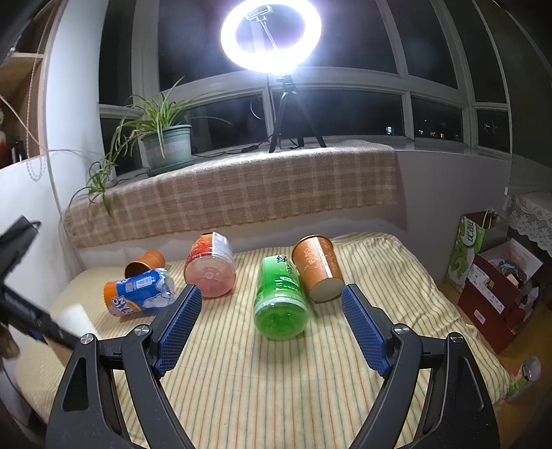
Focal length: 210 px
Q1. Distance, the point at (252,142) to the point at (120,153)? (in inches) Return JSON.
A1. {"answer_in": 28.1}

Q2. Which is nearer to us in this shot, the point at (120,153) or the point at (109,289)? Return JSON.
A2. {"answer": "point at (109,289)"}

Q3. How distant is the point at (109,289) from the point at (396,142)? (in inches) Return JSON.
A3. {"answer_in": 57.3}

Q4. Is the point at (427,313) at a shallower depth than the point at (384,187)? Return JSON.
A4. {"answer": true}

